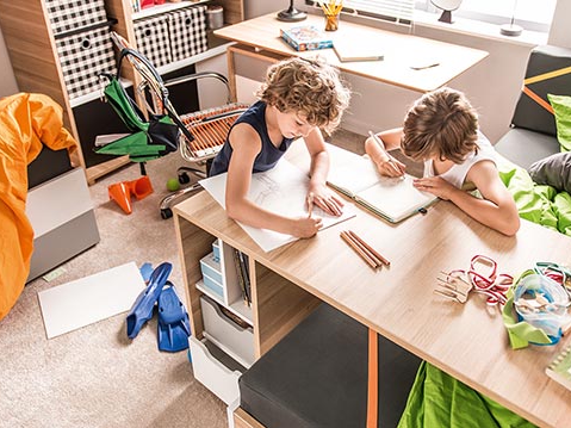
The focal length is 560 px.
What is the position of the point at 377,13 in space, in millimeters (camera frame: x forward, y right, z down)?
(3125, 520, -1132)

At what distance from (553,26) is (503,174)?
3.45ft

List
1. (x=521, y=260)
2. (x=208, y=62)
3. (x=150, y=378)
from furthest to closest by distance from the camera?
(x=208, y=62) > (x=150, y=378) > (x=521, y=260)

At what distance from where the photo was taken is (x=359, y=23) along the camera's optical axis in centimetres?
318

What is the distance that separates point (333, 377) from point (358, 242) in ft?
1.21

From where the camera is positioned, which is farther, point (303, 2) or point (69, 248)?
point (303, 2)

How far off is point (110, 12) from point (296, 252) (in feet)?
6.97

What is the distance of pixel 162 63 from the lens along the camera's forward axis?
10.6 feet

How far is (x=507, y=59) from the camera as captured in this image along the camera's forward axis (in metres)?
2.75

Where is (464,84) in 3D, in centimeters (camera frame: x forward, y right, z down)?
(295, 96, -70)

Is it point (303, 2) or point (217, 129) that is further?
point (303, 2)

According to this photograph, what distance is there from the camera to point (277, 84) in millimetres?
1587

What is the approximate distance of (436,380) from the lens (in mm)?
1189

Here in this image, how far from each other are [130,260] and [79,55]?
1084mm

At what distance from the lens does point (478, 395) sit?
116 cm

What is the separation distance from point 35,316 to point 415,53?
6.73 ft

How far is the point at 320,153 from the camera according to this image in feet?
5.57

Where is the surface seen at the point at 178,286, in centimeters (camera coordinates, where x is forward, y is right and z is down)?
(239, -46, 31)

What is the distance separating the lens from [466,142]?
57.5 inches

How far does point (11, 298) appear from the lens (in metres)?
2.14

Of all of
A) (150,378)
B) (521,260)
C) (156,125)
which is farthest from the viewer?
(156,125)

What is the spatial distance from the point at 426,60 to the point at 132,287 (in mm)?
1668

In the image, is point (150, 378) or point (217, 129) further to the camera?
point (217, 129)
